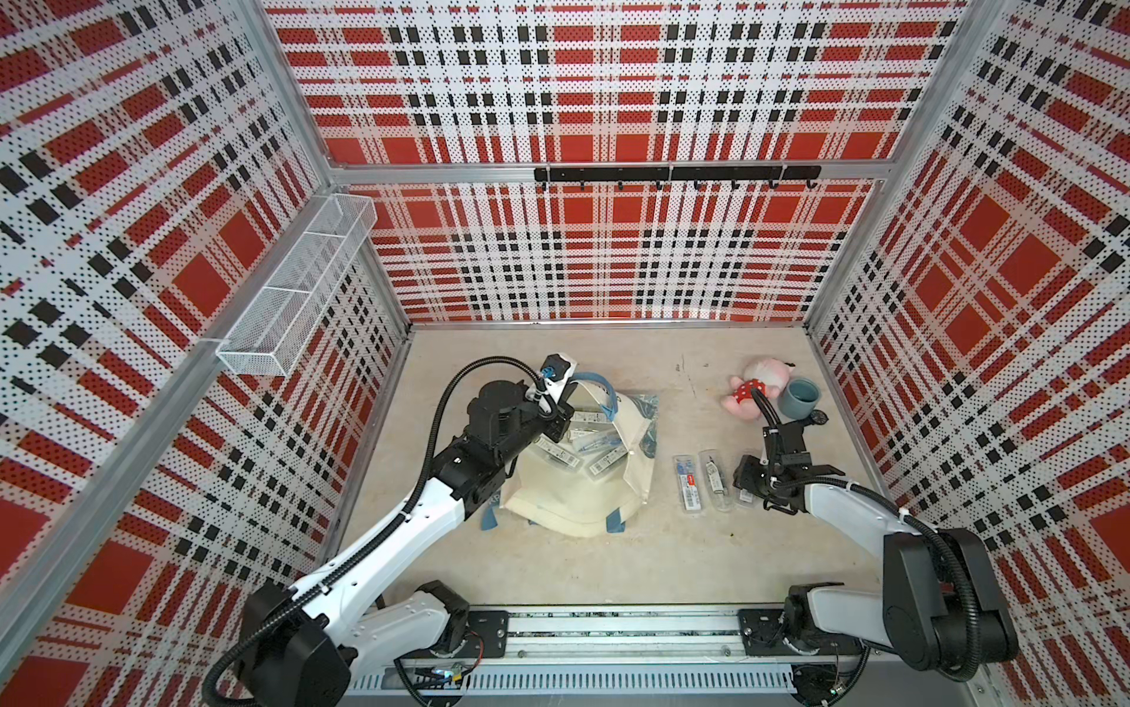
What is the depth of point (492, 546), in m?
0.85
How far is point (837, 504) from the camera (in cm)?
57.5
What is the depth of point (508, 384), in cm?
58.0
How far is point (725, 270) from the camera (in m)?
1.16
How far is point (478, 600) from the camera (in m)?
0.79
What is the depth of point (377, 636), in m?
0.51
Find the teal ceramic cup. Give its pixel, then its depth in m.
(802, 395), 1.033 m
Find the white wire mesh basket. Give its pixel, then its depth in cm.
(336, 237), 79.2 cm
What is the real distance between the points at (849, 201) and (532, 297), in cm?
81.8
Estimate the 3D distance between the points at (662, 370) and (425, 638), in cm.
76.9
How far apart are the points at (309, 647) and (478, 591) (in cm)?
45.7
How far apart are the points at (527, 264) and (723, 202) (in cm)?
50.9
